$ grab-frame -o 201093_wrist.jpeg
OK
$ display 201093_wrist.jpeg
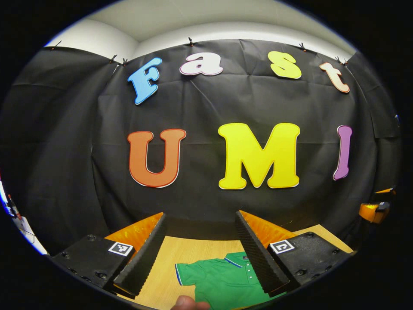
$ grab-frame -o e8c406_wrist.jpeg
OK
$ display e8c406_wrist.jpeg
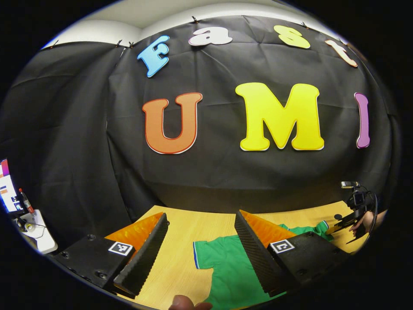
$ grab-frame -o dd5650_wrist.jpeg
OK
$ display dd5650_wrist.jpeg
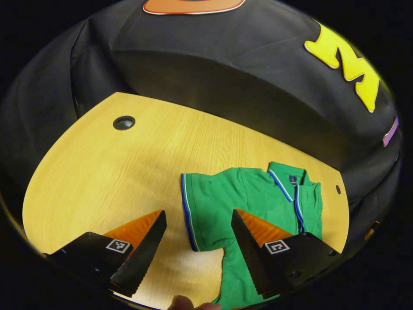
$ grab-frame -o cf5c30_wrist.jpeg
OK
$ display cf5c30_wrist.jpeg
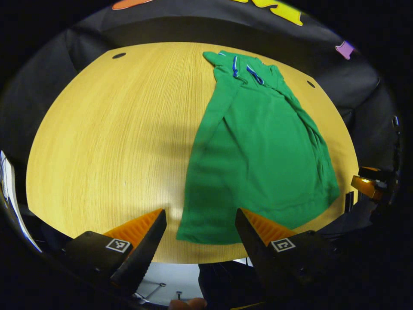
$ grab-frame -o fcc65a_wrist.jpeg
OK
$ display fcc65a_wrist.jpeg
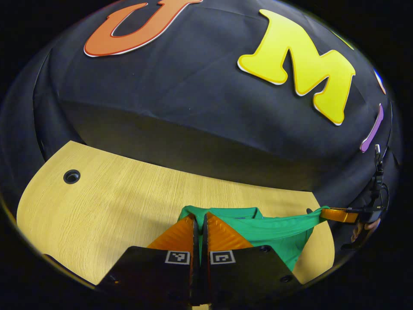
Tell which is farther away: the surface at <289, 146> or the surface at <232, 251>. The surface at <289, 146>
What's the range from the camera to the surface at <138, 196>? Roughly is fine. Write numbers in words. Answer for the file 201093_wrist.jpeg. Twenty-three inches
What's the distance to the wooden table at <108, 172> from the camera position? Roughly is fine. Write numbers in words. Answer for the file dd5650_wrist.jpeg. Eight inches
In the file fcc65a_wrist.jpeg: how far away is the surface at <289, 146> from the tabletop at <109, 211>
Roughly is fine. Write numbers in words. Nineteen inches
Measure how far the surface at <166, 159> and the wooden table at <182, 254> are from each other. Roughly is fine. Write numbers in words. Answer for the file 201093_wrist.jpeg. Twenty inches
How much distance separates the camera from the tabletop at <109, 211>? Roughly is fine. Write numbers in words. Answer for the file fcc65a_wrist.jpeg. Nine inches
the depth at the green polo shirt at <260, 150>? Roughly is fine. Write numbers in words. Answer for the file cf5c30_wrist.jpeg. Nine inches
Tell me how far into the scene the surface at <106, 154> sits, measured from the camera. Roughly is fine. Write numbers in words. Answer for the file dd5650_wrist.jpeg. Eight inches
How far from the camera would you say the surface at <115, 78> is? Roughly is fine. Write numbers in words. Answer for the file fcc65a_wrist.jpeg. Eight inches
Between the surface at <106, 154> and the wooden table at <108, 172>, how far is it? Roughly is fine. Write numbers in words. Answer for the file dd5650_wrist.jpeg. Two inches
